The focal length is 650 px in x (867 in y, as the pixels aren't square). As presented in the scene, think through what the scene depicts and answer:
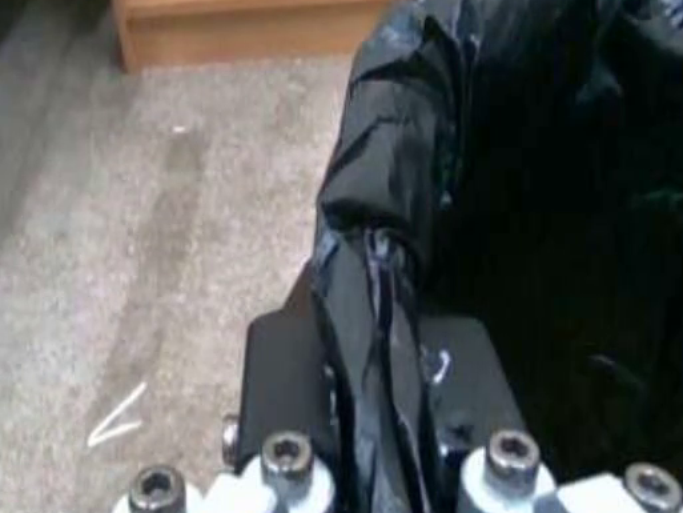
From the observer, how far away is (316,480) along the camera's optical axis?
0.09m

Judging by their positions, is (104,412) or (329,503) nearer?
(329,503)

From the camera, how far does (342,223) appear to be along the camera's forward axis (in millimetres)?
125

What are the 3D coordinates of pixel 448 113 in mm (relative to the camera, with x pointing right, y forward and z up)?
(24, 155, 25)

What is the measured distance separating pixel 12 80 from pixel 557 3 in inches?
35.04

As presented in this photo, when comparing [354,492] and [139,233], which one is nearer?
[354,492]

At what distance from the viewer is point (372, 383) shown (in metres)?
0.10

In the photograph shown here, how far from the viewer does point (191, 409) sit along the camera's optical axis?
53.1cm

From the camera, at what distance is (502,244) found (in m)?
0.19

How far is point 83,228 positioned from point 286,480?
65.0 centimetres

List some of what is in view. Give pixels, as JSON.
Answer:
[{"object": "black bag liner", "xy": [671, 216]}]

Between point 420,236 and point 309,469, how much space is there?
0.05 metres

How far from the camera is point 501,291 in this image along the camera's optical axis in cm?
19.4

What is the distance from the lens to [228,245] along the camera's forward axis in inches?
25.78

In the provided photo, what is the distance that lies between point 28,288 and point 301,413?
606 millimetres

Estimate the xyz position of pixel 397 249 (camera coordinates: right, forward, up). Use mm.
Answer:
(10, 122, 1)

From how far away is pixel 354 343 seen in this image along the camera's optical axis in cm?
10.9

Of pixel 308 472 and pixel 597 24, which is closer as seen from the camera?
pixel 308 472
